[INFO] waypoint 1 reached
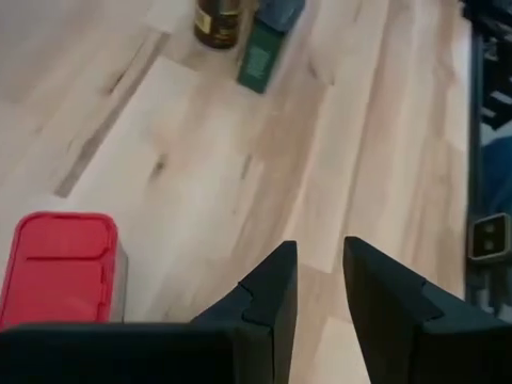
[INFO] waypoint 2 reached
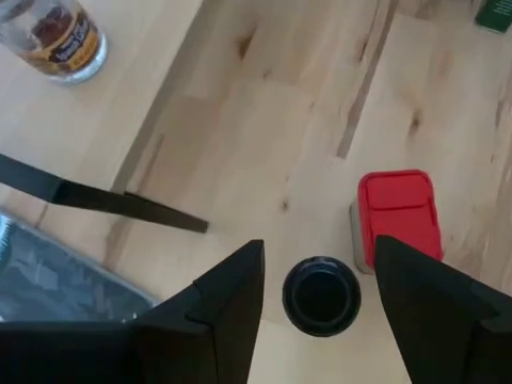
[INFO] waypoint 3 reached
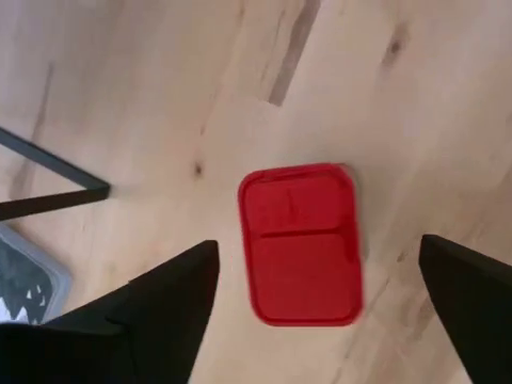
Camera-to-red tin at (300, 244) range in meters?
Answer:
Depth: 0.135 meters.
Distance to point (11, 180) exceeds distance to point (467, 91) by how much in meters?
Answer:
My estimate is 0.111 meters.
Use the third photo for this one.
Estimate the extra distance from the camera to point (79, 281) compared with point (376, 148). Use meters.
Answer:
About 0.080 meters further away.
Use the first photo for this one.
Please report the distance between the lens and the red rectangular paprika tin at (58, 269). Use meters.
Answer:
That's 0.181 meters.
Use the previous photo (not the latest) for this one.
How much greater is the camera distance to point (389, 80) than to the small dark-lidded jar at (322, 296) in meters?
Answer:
Something like 0.136 meters.
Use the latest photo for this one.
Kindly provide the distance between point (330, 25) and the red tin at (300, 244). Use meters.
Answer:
That's roughly 0.140 meters.
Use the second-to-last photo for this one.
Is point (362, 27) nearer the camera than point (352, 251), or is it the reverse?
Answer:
Point (352, 251) is nearer the lens.
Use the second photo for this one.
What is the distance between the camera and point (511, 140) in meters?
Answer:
0.289 meters from the camera.
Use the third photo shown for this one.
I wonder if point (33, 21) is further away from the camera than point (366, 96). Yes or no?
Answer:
yes
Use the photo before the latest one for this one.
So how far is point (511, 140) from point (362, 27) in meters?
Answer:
About 0.179 meters.
